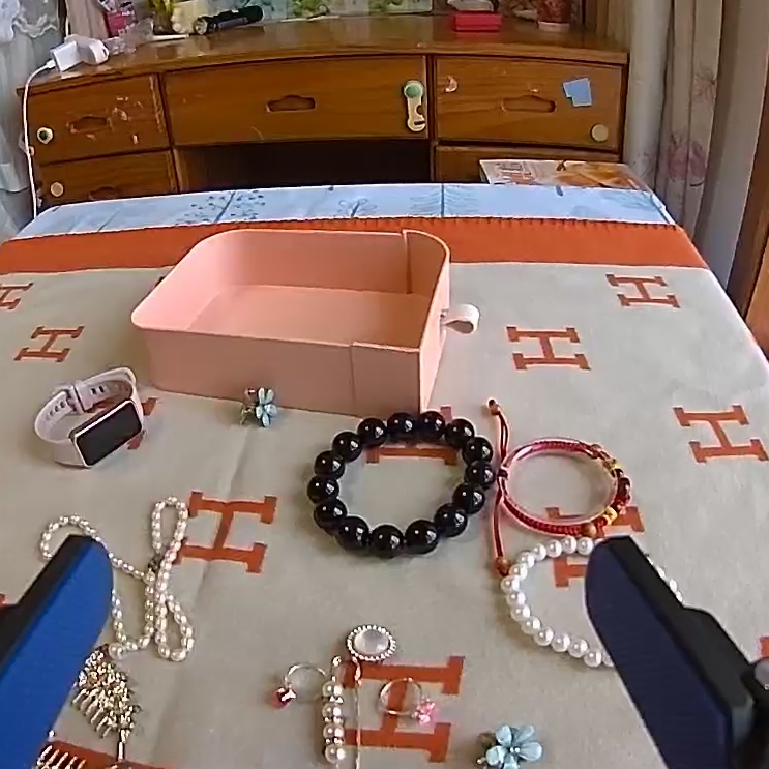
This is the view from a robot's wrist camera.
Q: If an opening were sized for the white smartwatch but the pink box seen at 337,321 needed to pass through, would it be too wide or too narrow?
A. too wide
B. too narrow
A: B
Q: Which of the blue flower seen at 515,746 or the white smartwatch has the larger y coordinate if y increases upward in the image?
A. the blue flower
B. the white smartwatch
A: B
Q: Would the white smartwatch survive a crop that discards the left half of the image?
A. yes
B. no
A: B
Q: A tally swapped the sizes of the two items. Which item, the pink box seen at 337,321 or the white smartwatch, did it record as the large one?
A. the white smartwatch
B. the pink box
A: A
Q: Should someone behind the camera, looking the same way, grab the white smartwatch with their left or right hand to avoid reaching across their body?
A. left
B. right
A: A
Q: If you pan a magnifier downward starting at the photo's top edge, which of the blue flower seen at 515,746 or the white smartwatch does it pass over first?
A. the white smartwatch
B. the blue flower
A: A
